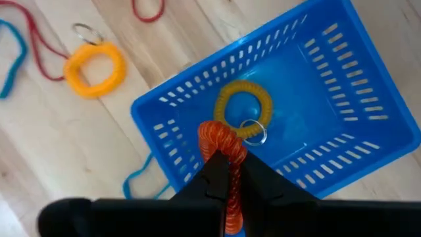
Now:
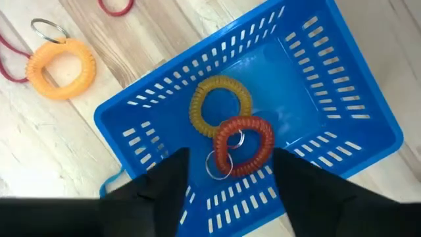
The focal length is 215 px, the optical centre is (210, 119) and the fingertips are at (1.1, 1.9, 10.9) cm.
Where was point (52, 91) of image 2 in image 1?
[84, 89]
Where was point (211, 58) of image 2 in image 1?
[237, 60]
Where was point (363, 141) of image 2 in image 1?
[381, 140]
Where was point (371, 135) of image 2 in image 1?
[389, 135]
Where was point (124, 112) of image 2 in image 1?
[155, 108]
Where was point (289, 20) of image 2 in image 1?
[310, 27]
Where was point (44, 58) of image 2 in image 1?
[80, 59]
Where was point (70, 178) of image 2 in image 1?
[95, 171]
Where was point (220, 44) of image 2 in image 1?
[247, 47]
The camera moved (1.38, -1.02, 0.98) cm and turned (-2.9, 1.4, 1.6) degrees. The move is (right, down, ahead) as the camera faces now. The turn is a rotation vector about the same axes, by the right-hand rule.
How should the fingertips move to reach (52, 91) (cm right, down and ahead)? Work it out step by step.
Same point in image 1: (84, 89)
Lens distortion: small
Corrected for the turn = (84, 89) rotated by (2.9, -1.4, -1.6) degrees = (75, 81)
Disparity in x = 75 - 52 = 23 px
Pixels from centre = 75 - 210 = -135 px
Depth = (focal length * move right - pixels from centre * move ahead) / disparity = (215 * 1.38 - (-135) * 0.98) / 23 = (296.7 - (-132.3)) / 23 = 429 / 23 = 18.7 cm
Right of the camera ~ -14.0 cm
Down from the camera ~ -2.5 cm
Offset = (right, down, depth) - fingertips = (-14.0, -2.5, 18.7) - (1.1, 1.9, 10.9) = (-15.1, -4.4, 7.8) cm
Between the fingers? no
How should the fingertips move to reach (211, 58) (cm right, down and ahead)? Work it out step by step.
Same point in image 1: (237, 60)
Lens distortion: small
Corrected for the turn = (237, 60) rotated by (2.9, -1.4, -1.6) degrees = (230, 48)
Disparity in x = 230 - 211 = 19 px
Pixels from centre = 230 - 210 = 20 px
Depth = (focal length * move right - pixels from centre * move ahead) / disparity = (215 * 1.38 - 20 * 0.98) / 19 = (296.7 - 19.6) / 19 = 277.1 / 19 = 14.6 cm
Right of the camera = (x - centre x) * depth / focal length = (211 - 210) * 14.6 / 215 = 0.1 cm
Down from the camera = (y - centre y) * depth / focal length = (58 - 119) * 14.6 / 215 = -4.1 cm
Offset = (right, down, depth) - fingertips = (0.1, -4.1, 14.6) - (1.1, 1.9, 10.9) = (-1.0, -6.0, 3.7) cm
Between the fingers? no
